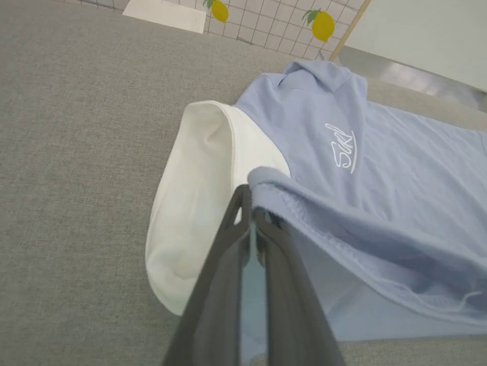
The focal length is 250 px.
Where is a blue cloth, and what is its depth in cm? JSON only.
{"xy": [398, 204], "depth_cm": 26.4}
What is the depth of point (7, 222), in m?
0.172
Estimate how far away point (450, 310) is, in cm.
21.2
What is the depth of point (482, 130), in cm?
43.6
